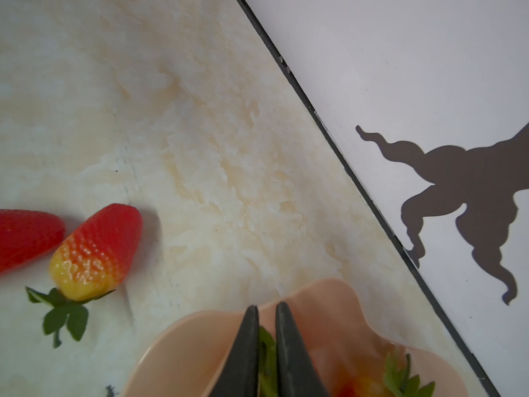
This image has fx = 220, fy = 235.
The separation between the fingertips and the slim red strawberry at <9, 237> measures 15.2 centimetres.
